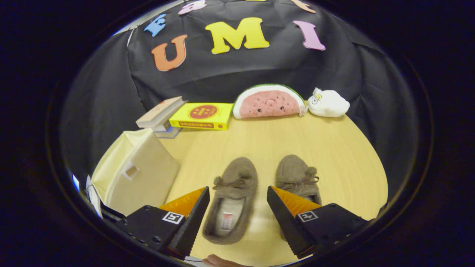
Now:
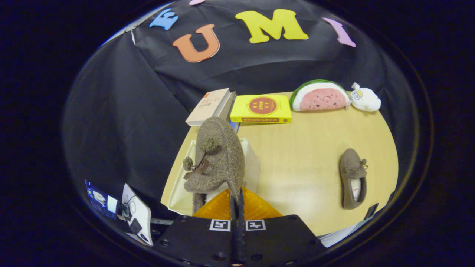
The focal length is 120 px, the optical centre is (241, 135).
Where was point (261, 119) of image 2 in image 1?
[196, 124]
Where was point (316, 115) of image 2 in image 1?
[260, 123]
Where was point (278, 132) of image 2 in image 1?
[211, 138]
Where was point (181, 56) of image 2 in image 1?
[154, 64]
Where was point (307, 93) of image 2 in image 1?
[247, 97]
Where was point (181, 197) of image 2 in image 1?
[107, 179]
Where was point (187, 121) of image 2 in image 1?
[136, 121]
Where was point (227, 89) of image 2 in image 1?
[179, 98]
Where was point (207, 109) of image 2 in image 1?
[154, 113]
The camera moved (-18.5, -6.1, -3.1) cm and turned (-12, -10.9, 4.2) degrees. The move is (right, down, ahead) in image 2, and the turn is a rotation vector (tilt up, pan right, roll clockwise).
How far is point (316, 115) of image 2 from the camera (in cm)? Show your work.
Same point in image 1: (260, 123)
Lens distortion: too large to triangulate
Depth ≈ 45.5 cm
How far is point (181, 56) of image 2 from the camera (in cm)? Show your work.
Same point in image 1: (154, 64)
Lens distortion: too large to triangulate
Depth ≈ 58.7 cm
